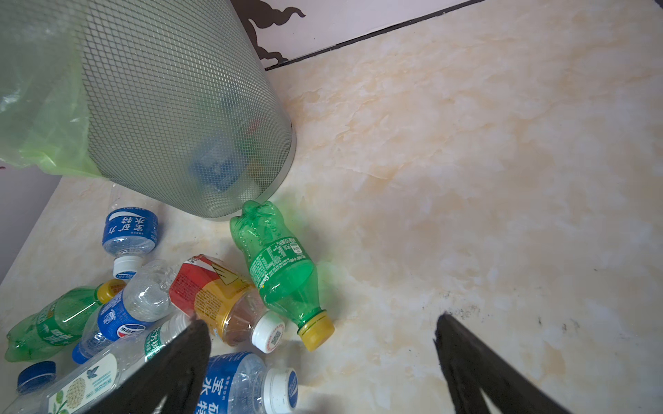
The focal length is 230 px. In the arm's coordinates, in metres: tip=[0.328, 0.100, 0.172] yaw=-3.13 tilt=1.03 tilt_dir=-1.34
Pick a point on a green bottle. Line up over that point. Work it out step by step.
Green bottle: pixel (281, 268)
Spot straight below the gripper: (375, 334)
Error right in the image ≈ -0.073 m
Error up in the image ≈ 0.052 m
Image right, in the arm's axes = (cos(yaw), sin(yaw)) = (cos(-3.13), sin(-3.13)) = (-1.000, -0.012)
Image up, in the arm's axes = (-sin(yaw), cos(yaw)) = (0.012, -1.000)
Move = error right · image right + error up · image up = -0.073 · (-1.000, -0.012) + 0.052 · (0.012, -1.000) = (0.074, -0.051) m
Target = tip + move = (0.328, 0.100) + (0.074, -0.051) = (0.402, 0.049) m
Distance to move = √(0.074² + (-0.051)²) = 0.090 m
Lined up before moving (within 0.02 m)? 0.090 ≥ 0.02, so no
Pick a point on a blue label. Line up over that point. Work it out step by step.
Blue label: pixel (118, 324)
Spot straight below the gripper: (375, 334)
Error right in the image ≈ -0.287 m
Error up in the image ≈ 0.012 m
Image right, in the arm's axes = (cos(yaw), sin(yaw)) = (cos(-3.13), sin(-3.13)) = (-1.000, -0.012)
Image up, in the arm's axes = (-sin(yaw), cos(yaw)) = (0.012, -1.000)
Move = error right · image right + error up · image up = -0.287 · (-1.000, -0.012) + 0.012 · (0.012, -1.000) = (0.287, -0.009) m
Target = tip + move = (0.328, 0.100) + (0.287, -0.009) = (0.615, 0.091) m
Distance to move = √(0.287² + (-0.009)²) = 0.287 m
Lined up before moving (within 0.02 m)? 0.287 ≥ 0.02, so no
